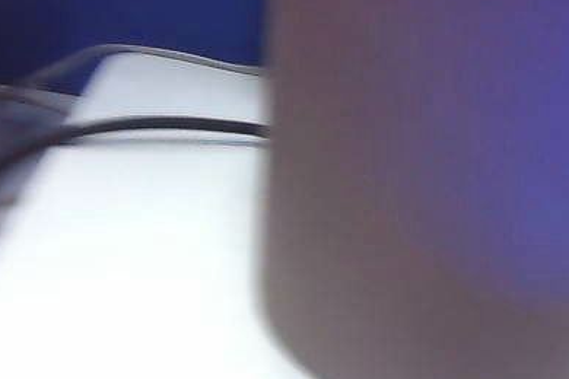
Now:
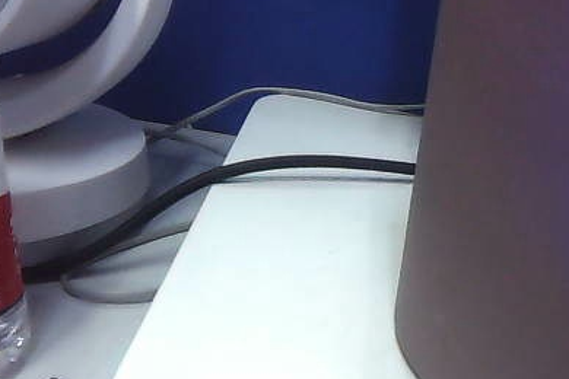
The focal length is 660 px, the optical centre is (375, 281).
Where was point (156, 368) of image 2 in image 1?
out of view
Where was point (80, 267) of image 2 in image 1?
out of view
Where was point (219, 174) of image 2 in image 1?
[59, 134]
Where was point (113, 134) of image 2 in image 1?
out of view
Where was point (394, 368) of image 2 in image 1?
[256, 335]
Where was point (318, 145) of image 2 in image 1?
[176, 106]
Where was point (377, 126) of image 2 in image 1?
[239, 87]
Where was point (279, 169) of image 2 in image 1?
[131, 132]
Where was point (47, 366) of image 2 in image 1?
out of view
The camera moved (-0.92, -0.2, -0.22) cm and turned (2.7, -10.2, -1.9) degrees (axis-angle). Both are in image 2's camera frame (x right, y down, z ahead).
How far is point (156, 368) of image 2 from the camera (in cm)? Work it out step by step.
In image 1: out of view, so can't triangulate
Depth ≈ 25.8 cm
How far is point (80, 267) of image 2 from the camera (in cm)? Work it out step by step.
In image 1: out of view, so can't triangulate
Depth ≈ 40.1 cm
